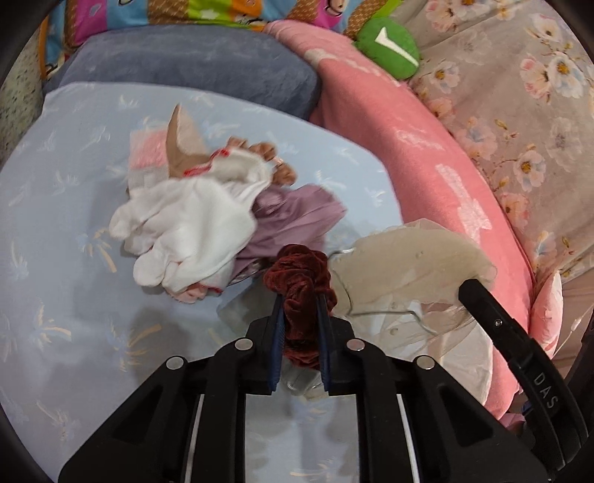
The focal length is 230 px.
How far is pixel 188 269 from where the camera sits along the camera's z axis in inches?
5.63

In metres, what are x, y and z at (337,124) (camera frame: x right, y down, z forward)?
(0.094, -0.313, 0.543)

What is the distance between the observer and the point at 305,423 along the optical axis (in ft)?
0.522

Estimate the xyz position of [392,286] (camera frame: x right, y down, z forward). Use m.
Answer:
(0.059, 0.029, 0.139)

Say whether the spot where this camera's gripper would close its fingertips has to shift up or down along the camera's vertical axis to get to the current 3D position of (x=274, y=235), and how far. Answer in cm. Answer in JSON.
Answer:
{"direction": "up", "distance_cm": 4.0}

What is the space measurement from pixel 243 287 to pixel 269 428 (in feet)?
0.432

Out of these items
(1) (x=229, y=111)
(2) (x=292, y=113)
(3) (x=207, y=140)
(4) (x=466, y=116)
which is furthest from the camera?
(4) (x=466, y=116)

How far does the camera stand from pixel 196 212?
144 mm

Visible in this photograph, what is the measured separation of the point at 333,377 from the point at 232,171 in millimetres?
166

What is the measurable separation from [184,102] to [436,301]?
1.254 feet

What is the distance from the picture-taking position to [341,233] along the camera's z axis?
0.276 meters

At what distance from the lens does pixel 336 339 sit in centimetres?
8.3

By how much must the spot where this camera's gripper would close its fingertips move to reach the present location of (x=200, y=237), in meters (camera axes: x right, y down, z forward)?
(-0.069, -0.039, 0.014)

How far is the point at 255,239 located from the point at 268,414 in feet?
0.489

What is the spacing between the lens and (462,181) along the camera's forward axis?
0.527 metres

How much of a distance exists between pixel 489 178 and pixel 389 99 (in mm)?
633

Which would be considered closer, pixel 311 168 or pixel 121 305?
pixel 121 305

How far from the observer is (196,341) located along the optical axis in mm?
157

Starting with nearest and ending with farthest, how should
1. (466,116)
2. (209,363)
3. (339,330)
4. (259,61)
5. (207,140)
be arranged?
(209,363)
(339,330)
(207,140)
(259,61)
(466,116)

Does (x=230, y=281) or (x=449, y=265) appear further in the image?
(x=230, y=281)

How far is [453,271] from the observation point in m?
0.126

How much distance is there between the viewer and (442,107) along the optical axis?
31.65 inches

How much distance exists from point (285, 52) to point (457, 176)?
64.4 centimetres

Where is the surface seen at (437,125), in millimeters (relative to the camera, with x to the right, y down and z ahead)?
(568, -490, 740)

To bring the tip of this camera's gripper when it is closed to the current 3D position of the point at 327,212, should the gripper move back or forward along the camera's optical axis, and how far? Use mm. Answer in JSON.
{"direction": "forward", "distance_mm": 68}

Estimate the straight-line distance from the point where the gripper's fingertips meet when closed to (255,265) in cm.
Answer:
7.3
